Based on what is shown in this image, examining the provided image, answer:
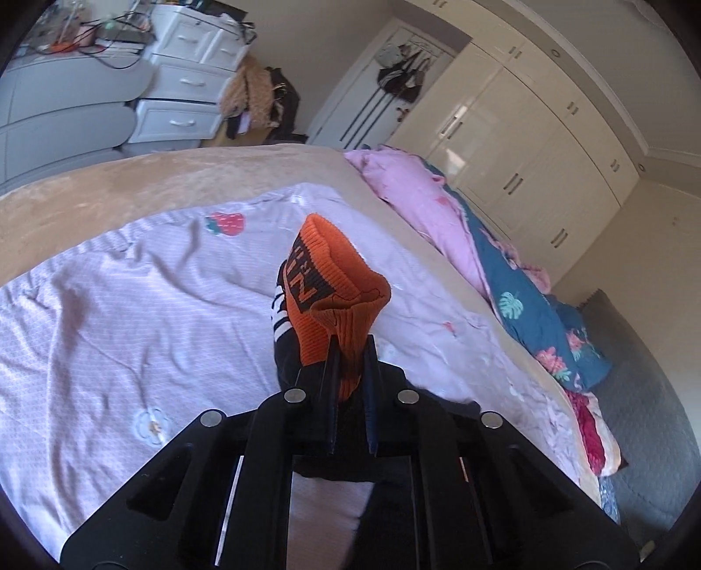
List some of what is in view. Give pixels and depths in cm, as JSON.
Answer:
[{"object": "lilac sheet", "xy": [132, 285], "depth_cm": 21.1}]

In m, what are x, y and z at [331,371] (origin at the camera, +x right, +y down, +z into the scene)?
(-0.006, 0.031, 0.088)

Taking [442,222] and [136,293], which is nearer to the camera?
[136,293]

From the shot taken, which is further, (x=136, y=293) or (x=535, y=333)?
(x=535, y=333)

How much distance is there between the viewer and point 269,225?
43.3 centimetres

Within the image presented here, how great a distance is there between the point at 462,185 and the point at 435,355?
7.750 ft

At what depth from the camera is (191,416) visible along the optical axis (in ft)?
0.593

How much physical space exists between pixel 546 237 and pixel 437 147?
4.870ft

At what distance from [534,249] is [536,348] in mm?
1944

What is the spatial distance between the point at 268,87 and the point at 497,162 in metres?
2.097

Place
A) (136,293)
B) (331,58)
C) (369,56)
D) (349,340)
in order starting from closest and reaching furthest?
(349,340), (136,293), (331,58), (369,56)

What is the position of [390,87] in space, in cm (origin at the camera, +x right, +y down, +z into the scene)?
(45.7, -220.0, 250.2)

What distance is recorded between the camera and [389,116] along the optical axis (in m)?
2.739

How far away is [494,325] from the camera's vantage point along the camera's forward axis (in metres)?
0.902

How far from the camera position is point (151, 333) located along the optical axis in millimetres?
206

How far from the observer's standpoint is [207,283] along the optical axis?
277 millimetres

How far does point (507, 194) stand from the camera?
88.38 inches

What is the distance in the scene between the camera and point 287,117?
5.780 ft
